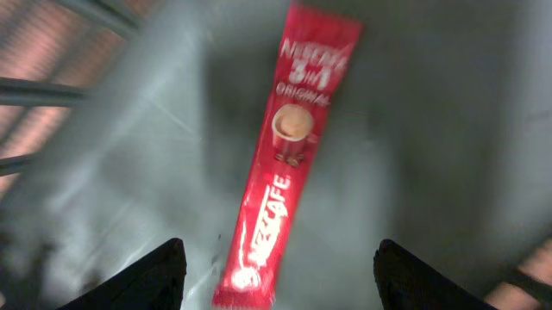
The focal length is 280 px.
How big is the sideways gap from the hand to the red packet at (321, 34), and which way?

Right by 2.1 centimeters.

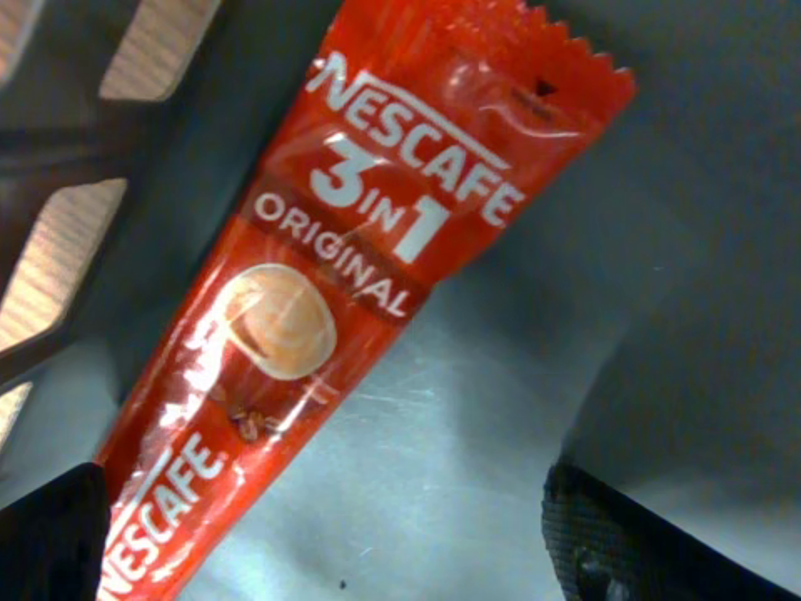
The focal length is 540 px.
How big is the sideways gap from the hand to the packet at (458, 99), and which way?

Right by 1.7 centimeters.

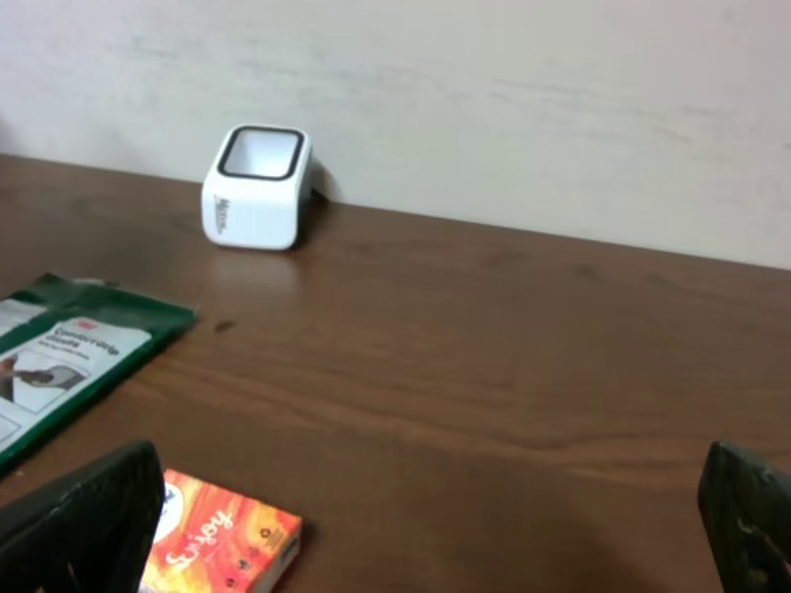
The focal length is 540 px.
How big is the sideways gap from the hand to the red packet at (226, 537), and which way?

Left by 8.3 centimeters.

